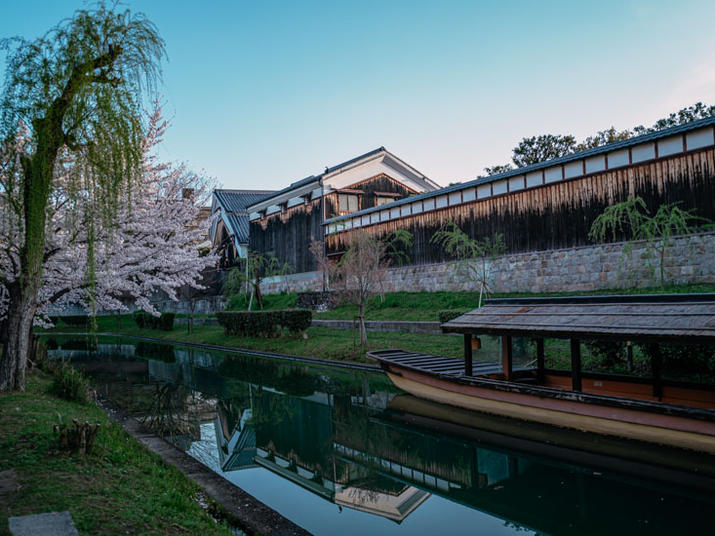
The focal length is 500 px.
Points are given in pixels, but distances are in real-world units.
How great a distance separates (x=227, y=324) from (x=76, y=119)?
19.8 m

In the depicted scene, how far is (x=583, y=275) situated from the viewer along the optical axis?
17118 mm

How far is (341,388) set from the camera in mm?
13860

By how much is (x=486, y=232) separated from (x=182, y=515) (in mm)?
17542

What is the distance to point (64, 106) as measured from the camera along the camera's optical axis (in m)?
7.98

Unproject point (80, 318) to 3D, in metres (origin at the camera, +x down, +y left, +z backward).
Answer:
(4.09, 22.55, -40.61)

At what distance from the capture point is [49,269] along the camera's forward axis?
12.9m

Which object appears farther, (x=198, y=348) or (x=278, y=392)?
(x=198, y=348)

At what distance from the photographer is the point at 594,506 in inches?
238

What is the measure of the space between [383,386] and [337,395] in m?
1.56

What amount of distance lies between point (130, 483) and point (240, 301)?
29.4 m

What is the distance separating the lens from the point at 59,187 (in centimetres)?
1056

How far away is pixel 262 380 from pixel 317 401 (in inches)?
153

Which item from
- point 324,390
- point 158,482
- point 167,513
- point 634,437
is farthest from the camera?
point 324,390

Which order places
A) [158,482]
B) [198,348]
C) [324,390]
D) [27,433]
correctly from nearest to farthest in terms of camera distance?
[158,482] → [27,433] → [324,390] → [198,348]

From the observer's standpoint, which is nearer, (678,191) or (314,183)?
(678,191)

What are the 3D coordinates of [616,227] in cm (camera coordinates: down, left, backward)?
(-132, -849, -1632)

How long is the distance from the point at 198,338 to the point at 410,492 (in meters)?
22.8

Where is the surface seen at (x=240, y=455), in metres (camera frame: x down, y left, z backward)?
(3.22, 2.00, -8.54)

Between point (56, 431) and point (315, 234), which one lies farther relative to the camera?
point (315, 234)

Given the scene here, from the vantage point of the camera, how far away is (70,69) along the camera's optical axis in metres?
7.72

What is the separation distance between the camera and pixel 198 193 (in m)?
18.4

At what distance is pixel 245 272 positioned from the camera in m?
36.1
